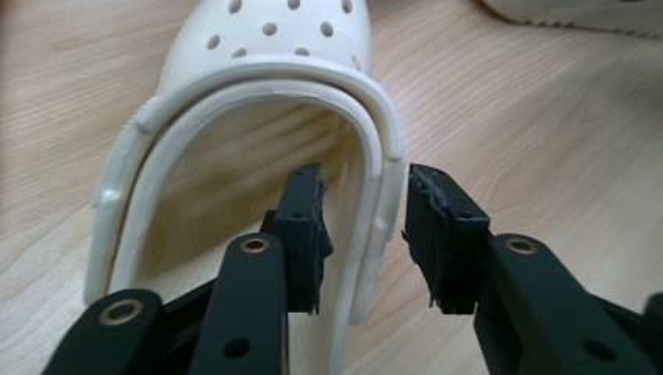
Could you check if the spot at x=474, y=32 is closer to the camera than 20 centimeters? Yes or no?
no

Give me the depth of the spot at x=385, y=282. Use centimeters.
around 17.9 centimeters

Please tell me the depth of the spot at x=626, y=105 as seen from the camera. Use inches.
around 11.2 inches

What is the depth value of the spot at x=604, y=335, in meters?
around 0.049 meters

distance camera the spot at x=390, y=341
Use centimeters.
around 16.8 centimeters

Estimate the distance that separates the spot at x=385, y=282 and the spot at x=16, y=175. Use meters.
around 0.187 meters

